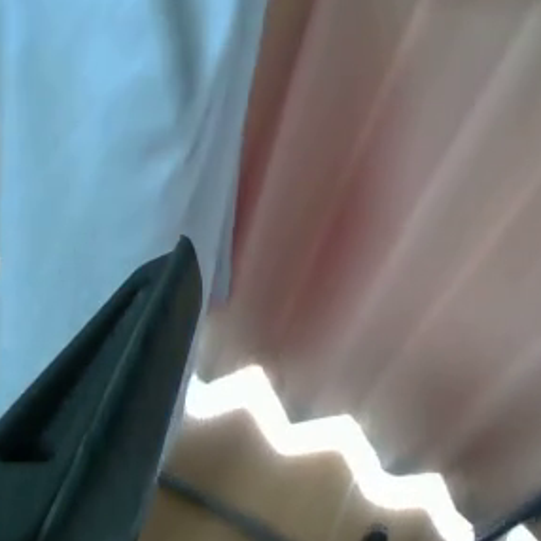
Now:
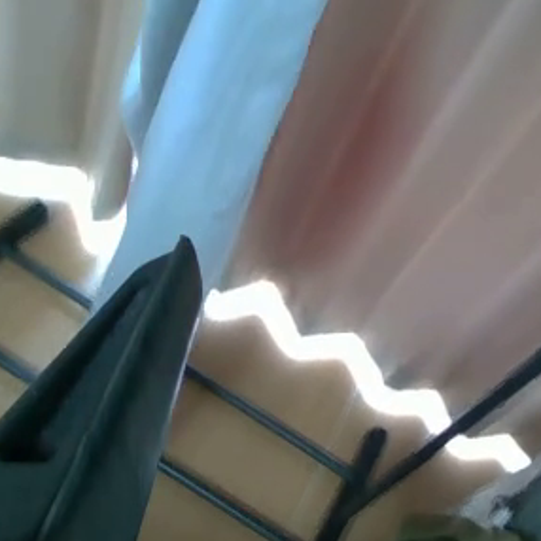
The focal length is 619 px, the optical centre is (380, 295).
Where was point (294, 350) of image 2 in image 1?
[284, 443]
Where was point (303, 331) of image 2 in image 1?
[294, 418]
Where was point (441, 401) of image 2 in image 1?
[446, 489]
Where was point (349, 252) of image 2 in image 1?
[337, 339]
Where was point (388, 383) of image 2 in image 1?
[388, 469]
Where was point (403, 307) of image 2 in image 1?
[399, 390]
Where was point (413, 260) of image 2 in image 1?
[405, 345]
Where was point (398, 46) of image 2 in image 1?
[370, 136]
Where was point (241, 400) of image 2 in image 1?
[227, 506]
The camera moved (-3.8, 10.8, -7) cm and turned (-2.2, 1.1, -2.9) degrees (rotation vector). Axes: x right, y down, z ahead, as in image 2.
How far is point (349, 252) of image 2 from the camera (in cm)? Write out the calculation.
In image 1: (337, 339)
Lens distortion: small
Without the rotation = (337, 339) rotated by (2.2, -1.1, 2.9) degrees = (324, 313)
Shift in y = 313 − 252 = 61 px
Pixels from centre = 313 − 295 = 18 px
Depth = (focal length × move down − pixels from centre × move ahead) ÷ shift = (619 × 10.8 − 18 × (-7)) ÷ 61 = (6685.2 − (-126)) ÷ 61 = 6811.2 ÷ 61 = 111.7 cm
